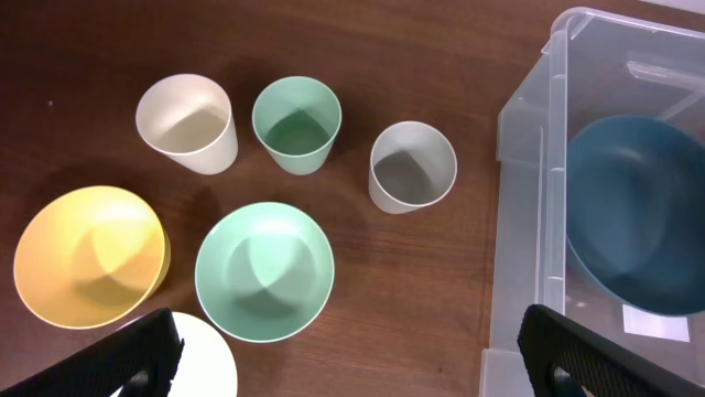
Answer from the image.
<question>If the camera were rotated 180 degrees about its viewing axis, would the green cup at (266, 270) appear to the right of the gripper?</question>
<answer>yes</answer>
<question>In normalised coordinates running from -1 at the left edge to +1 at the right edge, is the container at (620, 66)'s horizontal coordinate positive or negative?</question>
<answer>positive</answer>
